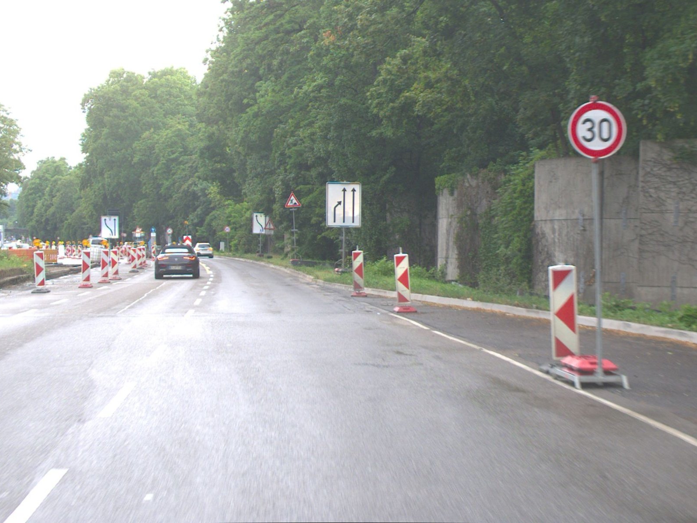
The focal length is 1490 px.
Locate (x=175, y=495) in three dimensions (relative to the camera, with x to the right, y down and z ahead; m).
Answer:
(-1.05, 1.41, 9.05)

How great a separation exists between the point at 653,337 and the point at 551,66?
41.6 ft

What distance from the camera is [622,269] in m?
35.7

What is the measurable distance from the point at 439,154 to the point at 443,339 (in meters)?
49.3

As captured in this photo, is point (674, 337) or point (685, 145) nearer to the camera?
point (674, 337)

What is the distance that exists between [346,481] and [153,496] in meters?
1.37

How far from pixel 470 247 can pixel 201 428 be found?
40.6 m

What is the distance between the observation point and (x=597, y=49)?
106 feet

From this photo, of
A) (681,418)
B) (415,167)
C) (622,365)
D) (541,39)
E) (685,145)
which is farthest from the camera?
(415,167)

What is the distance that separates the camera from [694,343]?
22457 millimetres

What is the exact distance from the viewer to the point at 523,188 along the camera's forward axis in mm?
48043

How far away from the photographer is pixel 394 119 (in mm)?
62597

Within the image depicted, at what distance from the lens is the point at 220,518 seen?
836cm

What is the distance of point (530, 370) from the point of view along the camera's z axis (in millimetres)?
18279

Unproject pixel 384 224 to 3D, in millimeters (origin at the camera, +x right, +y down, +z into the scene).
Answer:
(1477, -1511, 61635)

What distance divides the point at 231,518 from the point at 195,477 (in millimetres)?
1402

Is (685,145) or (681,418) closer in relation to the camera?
(681,418)

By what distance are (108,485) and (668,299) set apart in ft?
75.4

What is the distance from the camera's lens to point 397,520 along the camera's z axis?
333 inches

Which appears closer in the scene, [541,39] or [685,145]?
[685,145]

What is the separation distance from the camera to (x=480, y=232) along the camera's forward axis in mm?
51366

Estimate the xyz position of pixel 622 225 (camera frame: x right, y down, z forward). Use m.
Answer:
(6.53, -0.84, 35.70)

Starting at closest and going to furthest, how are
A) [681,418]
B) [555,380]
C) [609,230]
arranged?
[681,418] < [555,380] < [609,230]
